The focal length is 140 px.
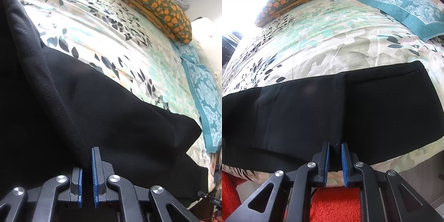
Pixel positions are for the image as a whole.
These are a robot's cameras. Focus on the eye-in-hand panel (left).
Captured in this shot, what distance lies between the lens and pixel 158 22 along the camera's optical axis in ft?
2.94

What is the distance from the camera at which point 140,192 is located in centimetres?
7.1

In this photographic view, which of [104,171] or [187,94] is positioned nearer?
[104,171]

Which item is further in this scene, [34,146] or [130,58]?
[130,58]

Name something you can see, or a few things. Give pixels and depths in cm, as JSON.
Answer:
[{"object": "floral bedspread", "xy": [99, 33], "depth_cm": 34.3}, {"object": "teal patterned pillow", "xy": [205, 97], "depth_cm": 77.6}]

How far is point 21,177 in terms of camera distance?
0.10 m

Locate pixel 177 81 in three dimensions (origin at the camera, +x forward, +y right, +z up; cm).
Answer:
(64.5, 34.0, 14.6)

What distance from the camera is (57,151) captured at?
0.397 feet

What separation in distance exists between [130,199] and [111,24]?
0.51 meters

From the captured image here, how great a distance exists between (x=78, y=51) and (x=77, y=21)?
124mm

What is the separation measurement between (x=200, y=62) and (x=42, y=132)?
1.46 m

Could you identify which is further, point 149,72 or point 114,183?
point 149,72

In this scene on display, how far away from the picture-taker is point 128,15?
0.65 meters

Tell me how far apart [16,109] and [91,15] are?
38.8cm

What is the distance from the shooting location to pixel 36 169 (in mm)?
108

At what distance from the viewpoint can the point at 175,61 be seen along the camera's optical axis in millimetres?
808

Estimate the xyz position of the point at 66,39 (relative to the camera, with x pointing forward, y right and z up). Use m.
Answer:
(0.249, -0.086, 0.147)

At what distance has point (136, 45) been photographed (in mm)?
490
